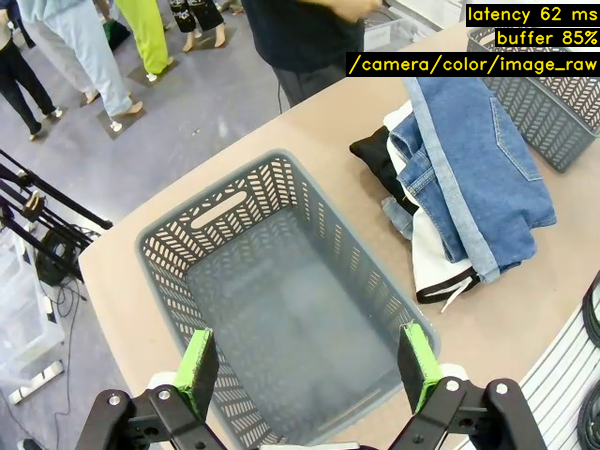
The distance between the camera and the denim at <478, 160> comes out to 0.374 metres.
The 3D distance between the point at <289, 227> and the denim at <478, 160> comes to 0.280 metres.
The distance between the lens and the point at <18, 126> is 2.236 metres.
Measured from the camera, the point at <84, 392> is 1.236 metres away.
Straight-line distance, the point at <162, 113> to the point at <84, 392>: 1.649 metres.
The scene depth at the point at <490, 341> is 0.396 metres.
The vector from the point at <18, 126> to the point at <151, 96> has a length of 1.589 metres.
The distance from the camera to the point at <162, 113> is 1.921 metres.
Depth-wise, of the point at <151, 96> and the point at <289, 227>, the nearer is the point at <289, 227>.
